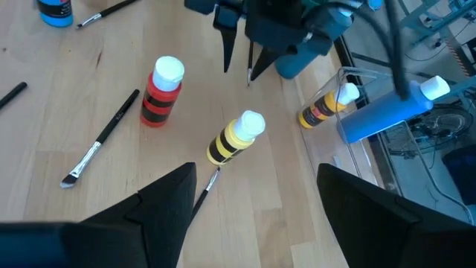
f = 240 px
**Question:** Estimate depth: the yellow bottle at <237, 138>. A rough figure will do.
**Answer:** about 25 centimeters

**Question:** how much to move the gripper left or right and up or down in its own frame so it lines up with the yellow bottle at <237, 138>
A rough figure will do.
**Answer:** left by 1 centimeter; down by 4 centimeters

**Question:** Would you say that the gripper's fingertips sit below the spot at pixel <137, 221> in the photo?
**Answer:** no

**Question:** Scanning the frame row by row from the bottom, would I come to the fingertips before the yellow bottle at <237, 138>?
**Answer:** yes

